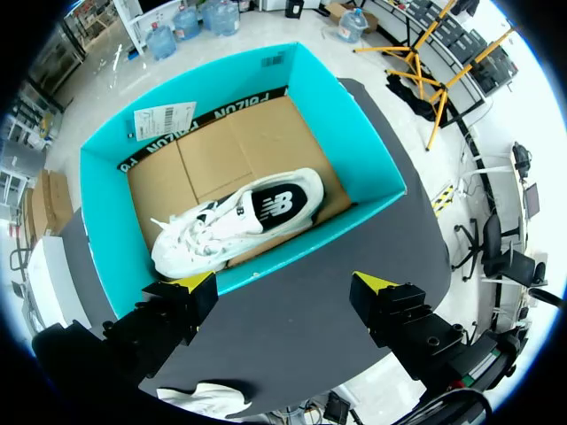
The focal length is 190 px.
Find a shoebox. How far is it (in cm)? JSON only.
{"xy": [278, 115], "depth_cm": 34.9}
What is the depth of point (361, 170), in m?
0.264
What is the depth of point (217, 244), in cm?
22.2
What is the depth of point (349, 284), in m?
0.329
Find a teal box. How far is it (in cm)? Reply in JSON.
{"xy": [370, 179], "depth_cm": 25.1}
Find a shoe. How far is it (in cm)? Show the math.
Pixel: (198, 243)
Opposite edges: (228, 197), (248, 250)
Apparent size = √((248 - 228)² + (250 - 197)²) = 57 px
Actual size ≈ 7.2 cm
Depth = focal length · actual size / apparent size = 190 · 7.2 / 57 = 24.0 cm
